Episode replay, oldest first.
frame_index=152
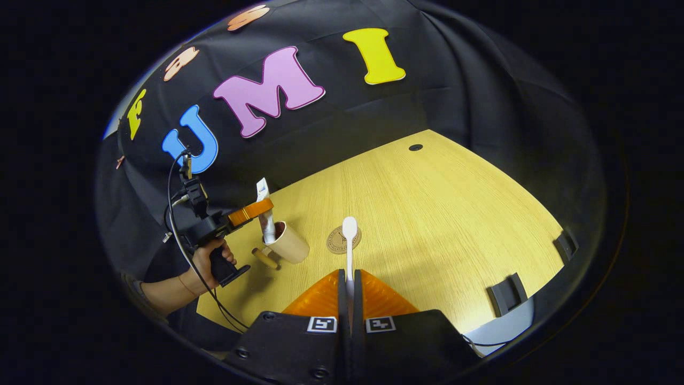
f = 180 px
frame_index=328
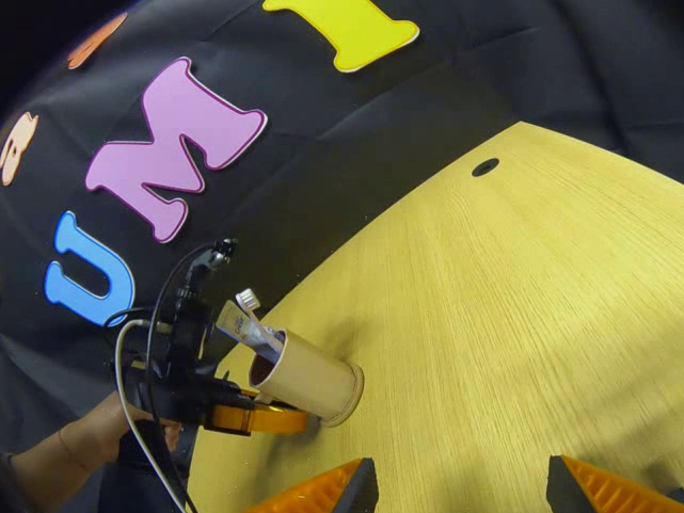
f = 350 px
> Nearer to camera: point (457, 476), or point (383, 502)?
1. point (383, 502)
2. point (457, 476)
2
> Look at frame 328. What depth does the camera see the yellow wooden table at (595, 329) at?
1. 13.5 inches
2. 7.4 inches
2
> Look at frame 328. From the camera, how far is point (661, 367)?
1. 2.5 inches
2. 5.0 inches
2
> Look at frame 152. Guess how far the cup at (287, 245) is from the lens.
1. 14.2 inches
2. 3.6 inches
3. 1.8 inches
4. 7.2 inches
1
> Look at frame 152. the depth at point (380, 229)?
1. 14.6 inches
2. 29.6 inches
1
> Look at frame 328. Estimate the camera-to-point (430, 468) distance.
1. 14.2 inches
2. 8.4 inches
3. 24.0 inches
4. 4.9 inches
2
